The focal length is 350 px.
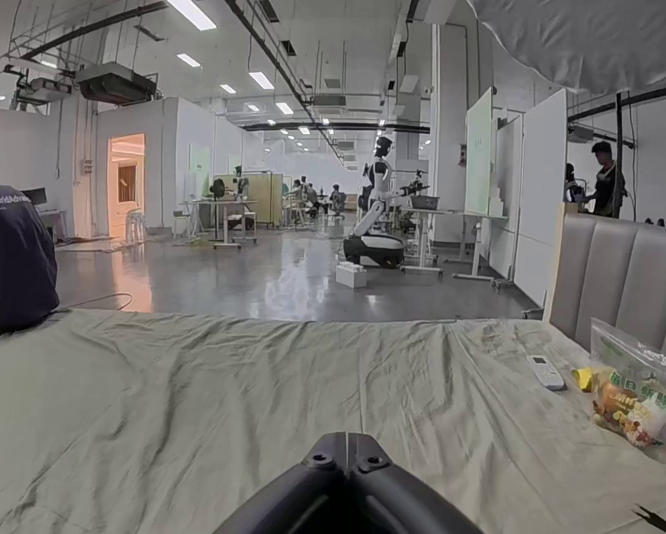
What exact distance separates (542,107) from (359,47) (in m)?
5.449

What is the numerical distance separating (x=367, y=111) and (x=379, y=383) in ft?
24.183

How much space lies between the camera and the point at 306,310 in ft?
8.746

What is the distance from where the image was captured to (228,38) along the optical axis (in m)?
5.916

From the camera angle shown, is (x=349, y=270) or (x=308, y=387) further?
(x=349, y=270)

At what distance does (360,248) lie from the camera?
157.87 inches

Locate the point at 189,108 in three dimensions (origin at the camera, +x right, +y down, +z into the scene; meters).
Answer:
(-3.055, -3.377, 6.573)

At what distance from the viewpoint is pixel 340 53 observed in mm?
6828

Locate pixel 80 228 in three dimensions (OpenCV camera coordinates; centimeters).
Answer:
(-531.3, -87.8, 609.4)

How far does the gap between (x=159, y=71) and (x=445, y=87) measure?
5801mm

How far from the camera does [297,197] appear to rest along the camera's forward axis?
6.903 m

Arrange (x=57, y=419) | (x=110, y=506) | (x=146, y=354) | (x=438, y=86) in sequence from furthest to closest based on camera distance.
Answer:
1. (x=438, y=86)
2. (x=146, y=354)
3. (x=57, y=419)
4. (x=110, y=506)

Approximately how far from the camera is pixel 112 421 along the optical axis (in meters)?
0.484

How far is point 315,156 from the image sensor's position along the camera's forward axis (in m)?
6.953

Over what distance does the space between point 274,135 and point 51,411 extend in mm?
7199

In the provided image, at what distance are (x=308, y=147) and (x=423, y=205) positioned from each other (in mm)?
3786

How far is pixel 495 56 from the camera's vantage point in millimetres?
5213

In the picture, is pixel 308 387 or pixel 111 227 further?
pixel 111 227

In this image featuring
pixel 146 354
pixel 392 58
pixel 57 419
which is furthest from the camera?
pixel 392 58

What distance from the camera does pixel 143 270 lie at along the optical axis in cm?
404.7

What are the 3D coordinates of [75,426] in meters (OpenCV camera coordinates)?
(-0.447, 0.263, 0.452)

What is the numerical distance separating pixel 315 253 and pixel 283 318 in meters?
2.520
